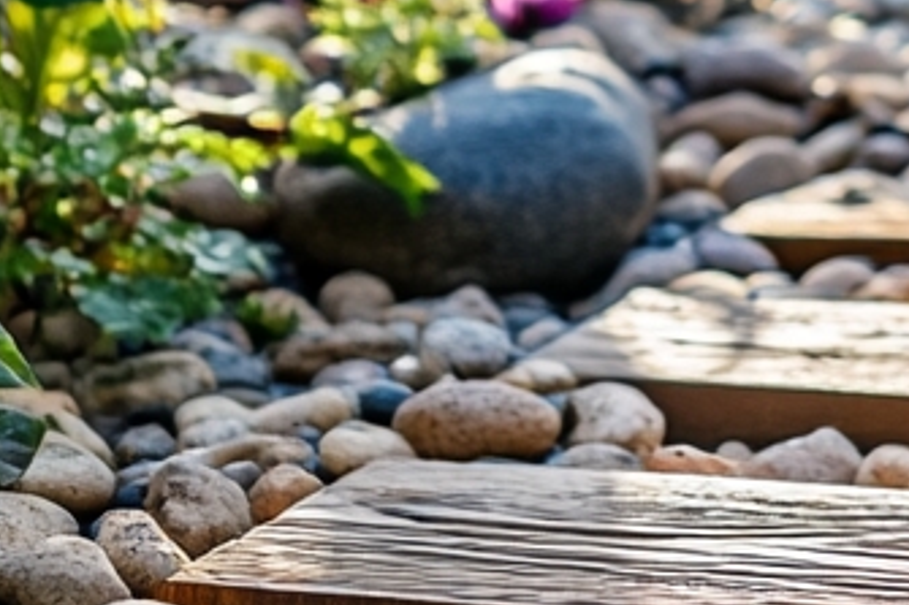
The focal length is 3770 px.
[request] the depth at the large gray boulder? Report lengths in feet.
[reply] About 7.8 ft
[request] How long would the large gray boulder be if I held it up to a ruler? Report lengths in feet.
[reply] About 0.8 ft
